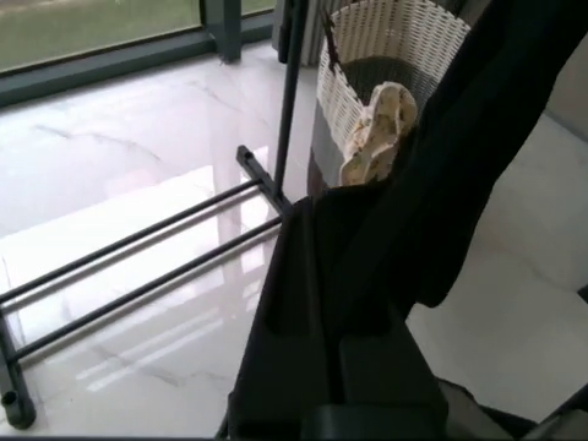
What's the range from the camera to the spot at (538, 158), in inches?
52.6 inches.
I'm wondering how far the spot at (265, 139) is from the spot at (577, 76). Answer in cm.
Somewhere around 107.3 centimetres.
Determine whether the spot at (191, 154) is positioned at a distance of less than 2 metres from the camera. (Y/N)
Y
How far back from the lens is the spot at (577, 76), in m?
1.367 metres from the camera.
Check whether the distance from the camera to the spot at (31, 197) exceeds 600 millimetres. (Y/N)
Y
